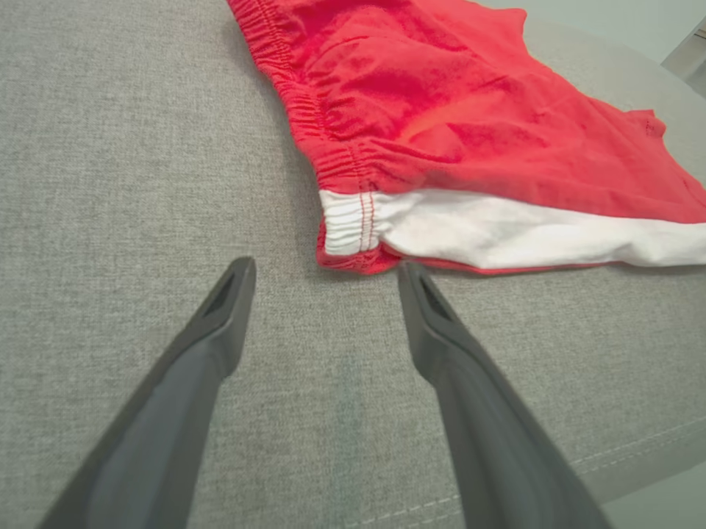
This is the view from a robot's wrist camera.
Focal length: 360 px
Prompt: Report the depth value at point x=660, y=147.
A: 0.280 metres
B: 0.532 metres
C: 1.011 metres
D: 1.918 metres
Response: A

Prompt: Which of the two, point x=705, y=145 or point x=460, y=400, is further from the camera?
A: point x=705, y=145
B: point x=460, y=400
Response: A

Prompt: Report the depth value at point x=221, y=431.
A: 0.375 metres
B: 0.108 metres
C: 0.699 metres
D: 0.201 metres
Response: B

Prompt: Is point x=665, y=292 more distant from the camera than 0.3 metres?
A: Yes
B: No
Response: B

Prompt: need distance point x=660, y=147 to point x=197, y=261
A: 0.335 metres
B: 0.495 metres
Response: A

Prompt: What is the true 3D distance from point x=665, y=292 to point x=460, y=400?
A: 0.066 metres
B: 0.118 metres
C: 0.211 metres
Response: C

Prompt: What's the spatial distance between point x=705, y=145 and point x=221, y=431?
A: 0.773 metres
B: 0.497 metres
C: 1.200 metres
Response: B

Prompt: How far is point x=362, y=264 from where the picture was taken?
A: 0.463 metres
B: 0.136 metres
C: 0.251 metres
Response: B

